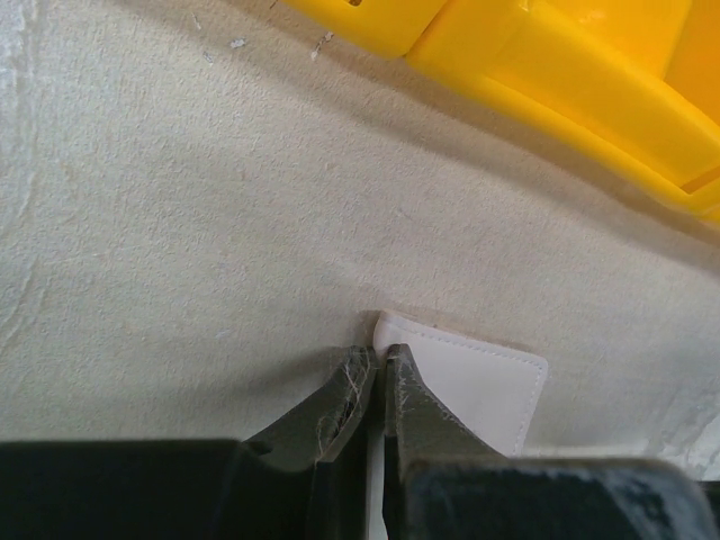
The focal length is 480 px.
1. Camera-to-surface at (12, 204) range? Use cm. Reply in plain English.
The surface at (12, 204) has a depth from the camera of 12 centimeters.
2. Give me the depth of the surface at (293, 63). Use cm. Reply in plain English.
The surface at (293, 63) lies at roughly 13 centimeters from the camera.
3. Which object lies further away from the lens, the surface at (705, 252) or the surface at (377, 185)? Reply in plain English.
Looking at the surface at (705, 252) and the surface at (377, 185), the one further back is the surface at (705, 252).
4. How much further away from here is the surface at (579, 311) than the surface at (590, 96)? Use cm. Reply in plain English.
The offset in depth of the surface at (579, 311) relative to the surface at (590, 96) is 7 centimeters.
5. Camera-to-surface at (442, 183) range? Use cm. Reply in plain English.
Relative to the camera, the surface at (442, 183) sits at a depth of 15 centimeters.
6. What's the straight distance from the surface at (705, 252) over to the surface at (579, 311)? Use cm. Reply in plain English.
Taking depth into account, the surface at (705, 252) and the surface at (579, 311) are 8 centimeters apart.
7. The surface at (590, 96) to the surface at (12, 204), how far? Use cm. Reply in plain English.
The Euclidean distance from the surface at (590, 96) to the surface at (12, 204) measures 14 centimeters.
